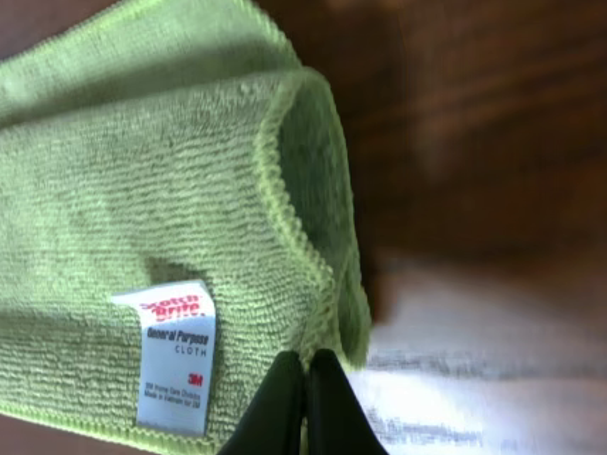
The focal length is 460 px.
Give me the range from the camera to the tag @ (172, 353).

Approx. 0.139 m

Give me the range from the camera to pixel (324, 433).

Approx. 0.064 m

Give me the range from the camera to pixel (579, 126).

Approx. 0.097 m

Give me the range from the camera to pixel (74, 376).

Approx. 0.156 m

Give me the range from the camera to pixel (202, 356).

Approx. 0.134 m

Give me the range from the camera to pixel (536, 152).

Approx. 0.102 m

